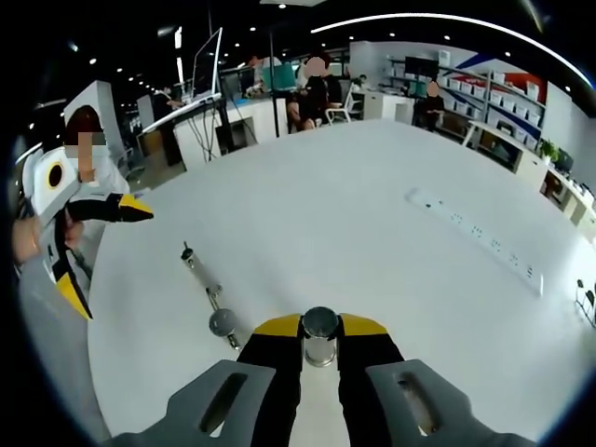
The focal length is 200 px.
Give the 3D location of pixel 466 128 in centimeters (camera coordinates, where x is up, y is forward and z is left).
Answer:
(235.2, 313.4, -368.7)

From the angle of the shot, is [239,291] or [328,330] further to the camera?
[239,291]

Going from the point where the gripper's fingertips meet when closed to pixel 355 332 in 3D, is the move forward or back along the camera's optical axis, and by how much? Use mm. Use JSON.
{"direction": "back", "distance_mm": 41}

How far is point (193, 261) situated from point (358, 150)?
0.446 metres

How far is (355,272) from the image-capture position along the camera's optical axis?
0.666ft

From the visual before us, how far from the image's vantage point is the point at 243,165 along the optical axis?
1.410 ft

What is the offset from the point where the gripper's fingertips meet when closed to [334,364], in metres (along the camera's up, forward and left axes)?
(-0.051, 0.008, -0.016)

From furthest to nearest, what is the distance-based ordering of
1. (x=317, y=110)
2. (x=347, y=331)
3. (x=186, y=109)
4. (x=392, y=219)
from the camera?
(x=317, y=110) > (x=186, y=109) > (x=392, y=219) > (x=347, y=331)

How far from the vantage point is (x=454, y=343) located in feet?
0.417

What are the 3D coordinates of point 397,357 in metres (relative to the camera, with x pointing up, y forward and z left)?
(-0.050, 0.059, -0.034)

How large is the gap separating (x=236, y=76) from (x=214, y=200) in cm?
432.1

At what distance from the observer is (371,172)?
369 millimetres

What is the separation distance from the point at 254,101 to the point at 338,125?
1575 millimetres

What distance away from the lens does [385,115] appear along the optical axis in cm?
280.1

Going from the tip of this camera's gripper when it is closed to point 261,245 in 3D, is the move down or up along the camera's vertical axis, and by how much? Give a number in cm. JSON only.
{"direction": "up", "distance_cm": 4.0}

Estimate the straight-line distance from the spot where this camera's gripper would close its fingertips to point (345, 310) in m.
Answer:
0.056

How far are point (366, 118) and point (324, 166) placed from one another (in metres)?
3.325

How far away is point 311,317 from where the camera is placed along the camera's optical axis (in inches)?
4.06

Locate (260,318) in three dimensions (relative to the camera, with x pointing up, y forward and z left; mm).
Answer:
(-86, 168, 47)

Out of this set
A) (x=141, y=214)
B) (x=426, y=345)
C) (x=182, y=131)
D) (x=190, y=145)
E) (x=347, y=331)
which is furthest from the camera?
(x=190, y=145)

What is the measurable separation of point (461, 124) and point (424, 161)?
4.906 metres

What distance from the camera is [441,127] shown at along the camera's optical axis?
3.575 metres

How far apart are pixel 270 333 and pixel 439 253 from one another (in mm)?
222

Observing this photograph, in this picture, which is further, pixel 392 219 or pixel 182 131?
pixel 182 131

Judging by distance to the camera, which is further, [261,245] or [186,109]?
[186,109]

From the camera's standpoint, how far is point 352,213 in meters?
0.276

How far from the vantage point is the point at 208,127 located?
4.980 ft
